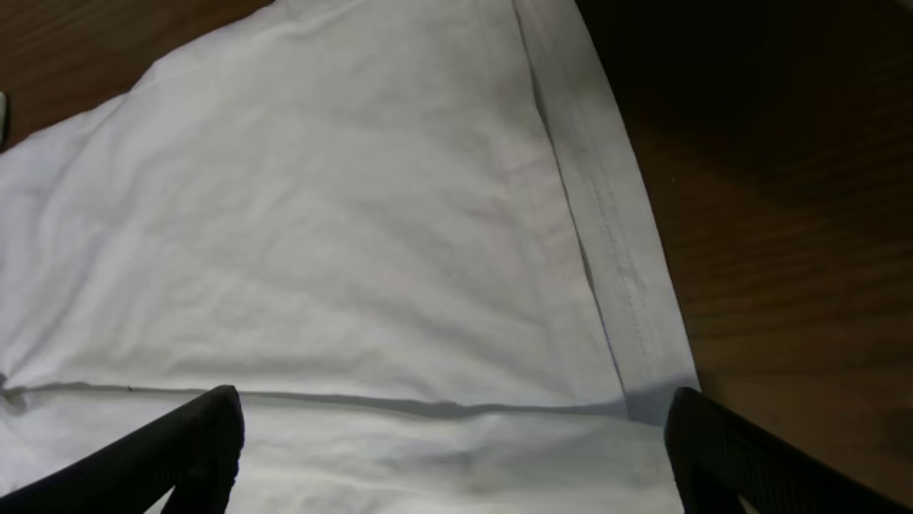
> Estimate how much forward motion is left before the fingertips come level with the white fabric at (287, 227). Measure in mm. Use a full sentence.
Along the gripper's pointing direction, the white fabric at (287, 227) lies ahead of the fingertips by 153 millimeters.
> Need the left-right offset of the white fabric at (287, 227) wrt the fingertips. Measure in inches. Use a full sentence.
The sideways correction needed to align the end effector with the white fabric at (287, 227) is 3.4 inches to the left.
